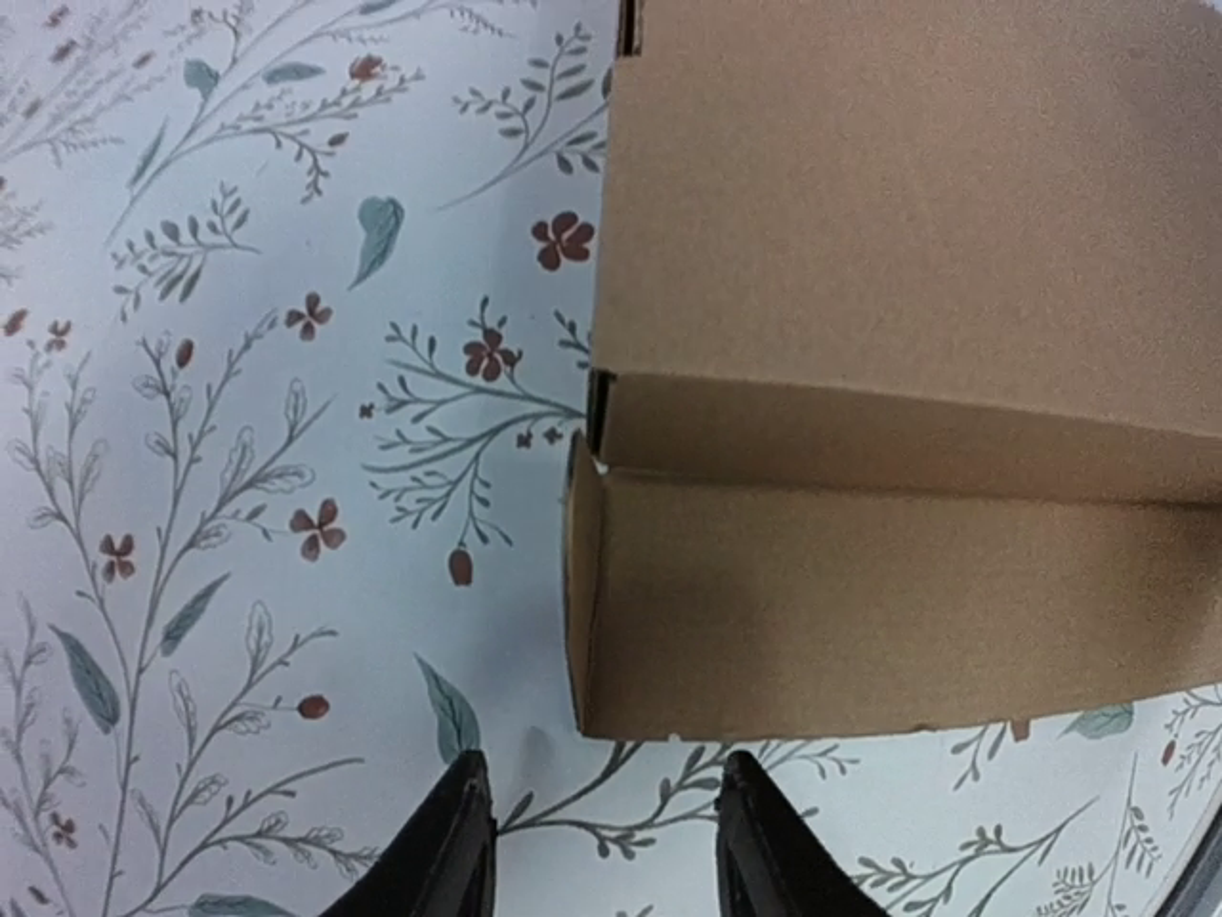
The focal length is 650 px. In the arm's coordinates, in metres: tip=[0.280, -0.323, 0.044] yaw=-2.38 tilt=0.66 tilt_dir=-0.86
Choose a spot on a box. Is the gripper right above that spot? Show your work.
Box: pixel (905, 383)
Going straight down, the gripper lands at: (600, 731)
Gap right in the image ≈ 0.043 m
Gap up in the image ≈ 0.060 m
Image right, in the arm's axes = (cos(yaw), sin(yaw)) = (cos(-2.38), sin(-2.38)) = (-0.724, -0.690)
Image up, in the arm's axes = (-sin(yaw), cos(yaw)) = (0.690, -0.724)
Move = gap right * image right + gap up * image up = 0.043 * (-0.724, -0.690) + 0.060 * (0.690, -0.724) = (0.010, -0.073) m
Goal = tip + move = (0.280, -0.323) + (0.010, -0.073) = (0.290, -0.396) m
Distance to move = sqrt(0.010^2 + (-0.073)^2) = 0.074 m
Lined up (within 0.02 m)? 0.074 >= 0.02, so no
